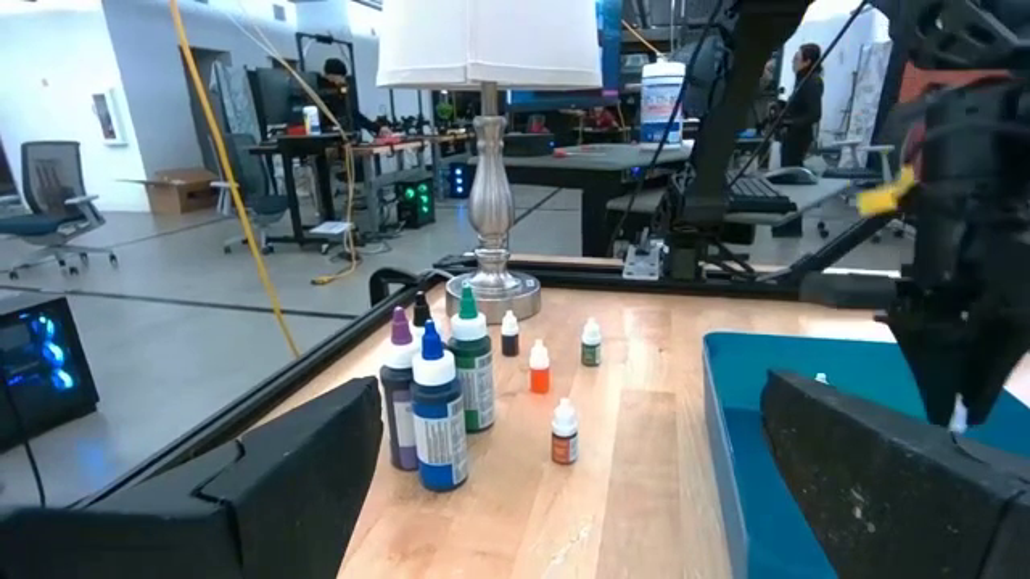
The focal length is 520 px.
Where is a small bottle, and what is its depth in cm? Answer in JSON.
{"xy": [567, 423], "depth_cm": 38.2}
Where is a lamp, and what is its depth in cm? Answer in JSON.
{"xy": [459, 45], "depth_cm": 47.0}
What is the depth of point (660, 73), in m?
1.302
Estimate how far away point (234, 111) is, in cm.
494.7
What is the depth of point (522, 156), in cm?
126.4
